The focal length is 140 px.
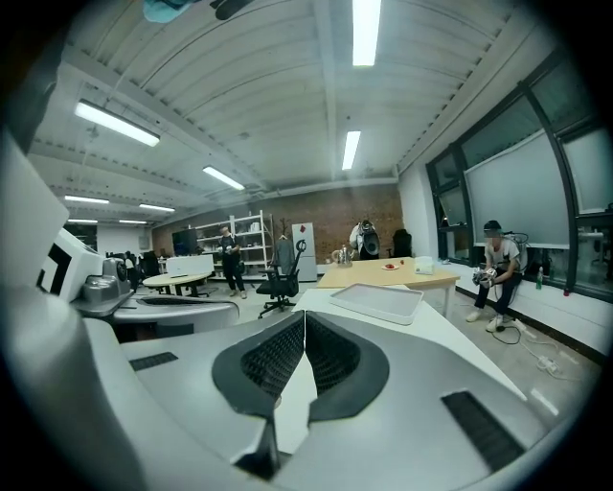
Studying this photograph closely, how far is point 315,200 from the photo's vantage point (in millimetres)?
4135

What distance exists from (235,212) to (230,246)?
227.1cm

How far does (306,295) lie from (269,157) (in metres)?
2.988

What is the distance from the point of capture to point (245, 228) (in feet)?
14.176

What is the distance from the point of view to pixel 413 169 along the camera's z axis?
2753 mm

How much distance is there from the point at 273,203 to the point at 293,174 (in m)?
1.161

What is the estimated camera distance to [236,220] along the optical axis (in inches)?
154.14

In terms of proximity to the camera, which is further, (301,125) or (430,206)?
(430,206)

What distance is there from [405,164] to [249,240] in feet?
15.796

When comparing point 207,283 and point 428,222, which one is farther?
point 207,283

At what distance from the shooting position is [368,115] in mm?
1705

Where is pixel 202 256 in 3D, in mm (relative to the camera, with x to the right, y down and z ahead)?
(-1474, 211, 1791)

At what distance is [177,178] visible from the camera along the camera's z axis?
8.967 ft

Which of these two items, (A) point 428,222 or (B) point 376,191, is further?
(B) point 376,191

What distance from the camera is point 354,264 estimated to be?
166.8 centimetres

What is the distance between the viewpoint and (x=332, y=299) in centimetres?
66.2

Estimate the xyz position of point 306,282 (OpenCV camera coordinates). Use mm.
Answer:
(-13, 1066, 3697)

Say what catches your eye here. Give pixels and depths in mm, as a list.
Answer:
- tray [376,299]: 608 mm
